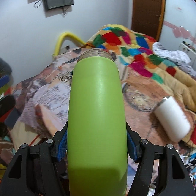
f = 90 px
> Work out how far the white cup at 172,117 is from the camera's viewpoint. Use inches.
It's roughly 7.8 inches from the lens.
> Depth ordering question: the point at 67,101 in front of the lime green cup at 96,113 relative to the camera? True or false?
False
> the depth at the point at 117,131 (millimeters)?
74 millimeters.
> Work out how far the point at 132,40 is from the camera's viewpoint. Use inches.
Around 28.7 inches.
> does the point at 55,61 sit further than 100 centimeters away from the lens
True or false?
False
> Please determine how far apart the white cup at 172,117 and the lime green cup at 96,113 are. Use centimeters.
The distance is about 24.9 centimeters.
